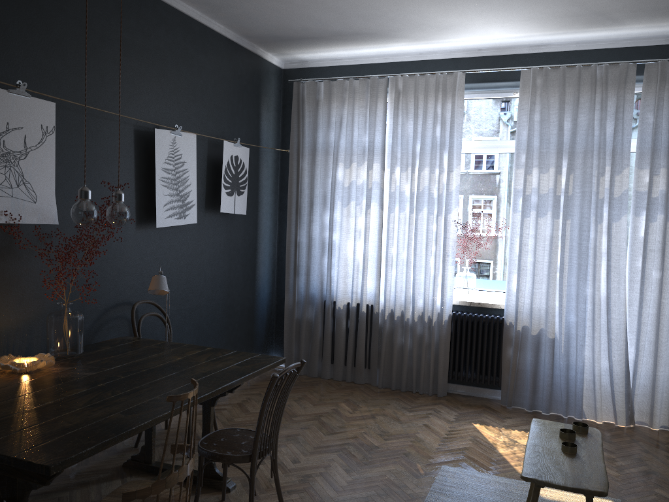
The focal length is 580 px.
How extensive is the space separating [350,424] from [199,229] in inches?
74.2

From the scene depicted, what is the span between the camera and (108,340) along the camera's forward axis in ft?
11.5

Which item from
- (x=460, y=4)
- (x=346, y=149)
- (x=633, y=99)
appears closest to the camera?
(x=460, y=4)

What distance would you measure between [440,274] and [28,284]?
320 centimetres

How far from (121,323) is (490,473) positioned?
8.26ft

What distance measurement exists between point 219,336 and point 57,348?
1.99 m

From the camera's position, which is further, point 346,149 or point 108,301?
point 346,149

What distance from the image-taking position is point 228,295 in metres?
4.99

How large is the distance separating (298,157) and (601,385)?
10.6 ft

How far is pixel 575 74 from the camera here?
14.9 feet

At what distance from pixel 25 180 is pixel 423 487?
2711mm

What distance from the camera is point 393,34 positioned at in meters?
4.64

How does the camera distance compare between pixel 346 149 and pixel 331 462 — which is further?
pixel 346 149

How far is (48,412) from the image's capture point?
2.21 metres

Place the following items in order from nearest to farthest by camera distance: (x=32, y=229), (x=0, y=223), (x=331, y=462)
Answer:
(x=0, y=223) → (x=32, y=229) → (x=331, y=462)

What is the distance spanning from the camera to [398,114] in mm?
5071

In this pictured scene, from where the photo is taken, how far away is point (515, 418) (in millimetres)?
4568

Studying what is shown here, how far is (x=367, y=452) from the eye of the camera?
3.77 metres

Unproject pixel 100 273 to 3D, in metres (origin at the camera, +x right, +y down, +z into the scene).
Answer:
(-1.45, 0.08, 3.59)

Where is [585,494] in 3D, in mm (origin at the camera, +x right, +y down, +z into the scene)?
(927, 864, 2137)

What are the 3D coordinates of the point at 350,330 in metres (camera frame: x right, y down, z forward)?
(0.15, 0.65, 5.34)

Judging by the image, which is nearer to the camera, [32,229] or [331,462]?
[32,229]

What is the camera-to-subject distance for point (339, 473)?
3.44 meters
